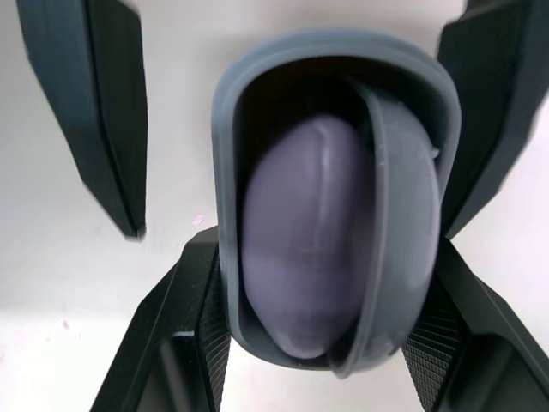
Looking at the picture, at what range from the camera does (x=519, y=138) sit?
6.4 centimetres

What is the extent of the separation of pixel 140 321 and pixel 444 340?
0.056 m

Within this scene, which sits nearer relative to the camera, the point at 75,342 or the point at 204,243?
the point at 204,243

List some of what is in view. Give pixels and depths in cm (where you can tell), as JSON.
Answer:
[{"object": "grey lid", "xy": [403, 215]}, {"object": "purple soap bar", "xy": [300, 249], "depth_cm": 5.5}]

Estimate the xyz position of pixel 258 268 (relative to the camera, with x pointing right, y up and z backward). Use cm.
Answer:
(-0.3, -1.1, -5.9)

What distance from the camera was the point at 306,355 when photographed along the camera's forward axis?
6.5cm

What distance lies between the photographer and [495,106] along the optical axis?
0.062 meters

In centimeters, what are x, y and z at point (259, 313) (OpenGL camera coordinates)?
(-0.3, -2.0, -6.3)

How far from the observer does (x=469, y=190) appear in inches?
2.64

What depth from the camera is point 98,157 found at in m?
0.064

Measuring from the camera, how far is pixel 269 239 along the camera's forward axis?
0.057 meters

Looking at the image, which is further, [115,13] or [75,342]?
[75,342]

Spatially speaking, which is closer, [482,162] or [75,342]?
[482,162]

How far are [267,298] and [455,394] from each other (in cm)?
3.9

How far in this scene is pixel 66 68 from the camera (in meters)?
0.056

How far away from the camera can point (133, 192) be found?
68 mm

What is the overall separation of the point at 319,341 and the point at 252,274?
17mm

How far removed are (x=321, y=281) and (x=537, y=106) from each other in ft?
0.170
